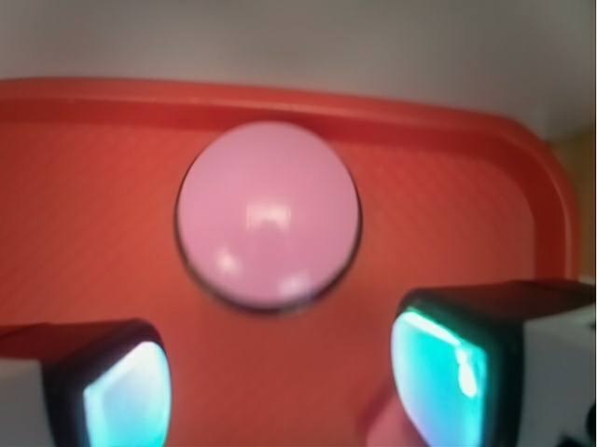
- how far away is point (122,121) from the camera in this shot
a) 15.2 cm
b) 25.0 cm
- a) 15.2 cm
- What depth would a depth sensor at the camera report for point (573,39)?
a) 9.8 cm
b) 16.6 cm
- a) 9.8 cm
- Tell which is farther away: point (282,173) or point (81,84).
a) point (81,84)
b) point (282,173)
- a) point (81,84)
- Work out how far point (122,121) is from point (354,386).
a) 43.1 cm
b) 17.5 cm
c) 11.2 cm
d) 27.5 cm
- b) 17.5 cm
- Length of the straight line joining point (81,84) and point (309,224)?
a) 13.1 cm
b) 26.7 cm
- a) 13.1 cm
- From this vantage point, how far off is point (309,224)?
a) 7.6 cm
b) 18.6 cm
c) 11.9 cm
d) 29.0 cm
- c) 11.9 cm
